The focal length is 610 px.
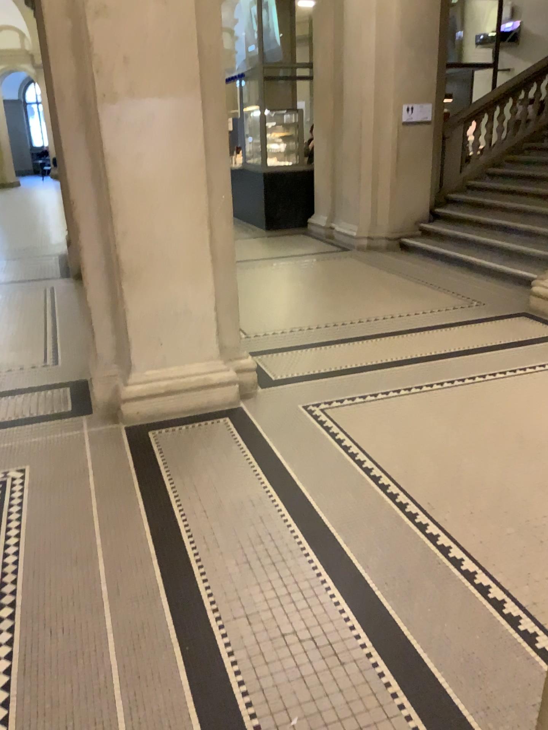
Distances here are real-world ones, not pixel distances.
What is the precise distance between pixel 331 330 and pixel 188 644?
308cm

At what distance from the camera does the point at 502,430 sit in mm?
3271

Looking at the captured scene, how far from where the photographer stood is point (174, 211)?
3.32 metres

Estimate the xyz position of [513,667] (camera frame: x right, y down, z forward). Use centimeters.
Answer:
(73, 94, 184)

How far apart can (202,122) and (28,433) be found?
1.96 m

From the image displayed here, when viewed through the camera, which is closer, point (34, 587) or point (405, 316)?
point (34, 587)

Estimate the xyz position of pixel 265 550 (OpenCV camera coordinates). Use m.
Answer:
(-0.03, 0.77, 2.41)

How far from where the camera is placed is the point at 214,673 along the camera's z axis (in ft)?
6.15

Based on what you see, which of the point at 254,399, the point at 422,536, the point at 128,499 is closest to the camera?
the point at 422,536

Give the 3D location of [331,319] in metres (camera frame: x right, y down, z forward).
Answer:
(0.47, -0.30, 4.94)

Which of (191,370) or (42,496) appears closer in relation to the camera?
(42,496)

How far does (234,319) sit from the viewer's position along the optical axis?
3.87 m

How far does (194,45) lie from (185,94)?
23 centimetres

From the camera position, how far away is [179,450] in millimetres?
3205

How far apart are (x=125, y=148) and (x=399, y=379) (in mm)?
2157

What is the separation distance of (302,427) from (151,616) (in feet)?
4.91

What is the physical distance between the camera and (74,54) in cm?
306

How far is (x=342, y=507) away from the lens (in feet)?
8.75

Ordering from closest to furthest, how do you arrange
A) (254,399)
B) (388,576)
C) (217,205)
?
(388,576) → (217,205) → (254,399)

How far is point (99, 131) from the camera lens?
3.12 m

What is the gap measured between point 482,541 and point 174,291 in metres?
2.07

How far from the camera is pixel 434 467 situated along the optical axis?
9.62 feet

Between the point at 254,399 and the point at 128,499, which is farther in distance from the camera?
the point at 254,399
